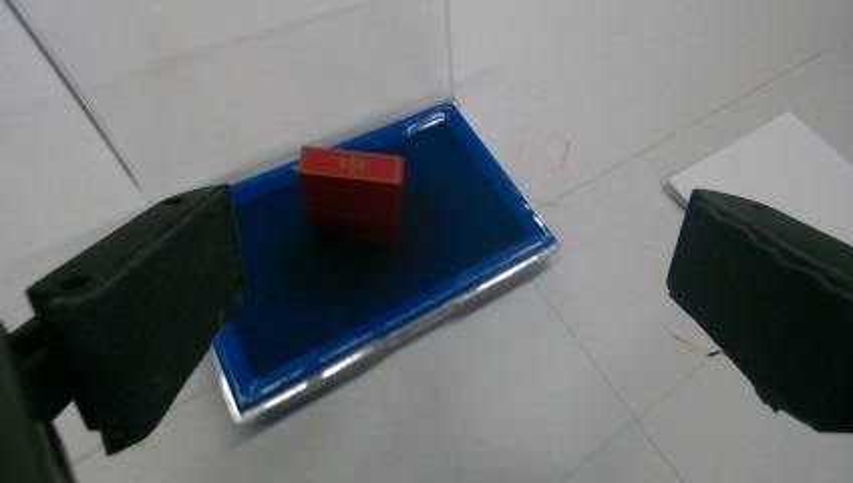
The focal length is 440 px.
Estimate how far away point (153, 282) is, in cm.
6.3
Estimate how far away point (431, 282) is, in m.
0.164
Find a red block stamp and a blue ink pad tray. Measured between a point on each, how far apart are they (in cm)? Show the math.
Red block stamp: at (349, 190), depth ≈ 14.0 cm
Blue ink pad tray: at (473, 216), depth ≈ 18.0 cm
Gap in the image plane ≈ 4.5 cm
Depth gap = 18.0 − 14.0 = 4.0 cm
Total distance = √(gap in the image plane² + depth gap²) = √(4.5² + 4.0²) = 6.0 cm
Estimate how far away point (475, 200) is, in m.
0.184
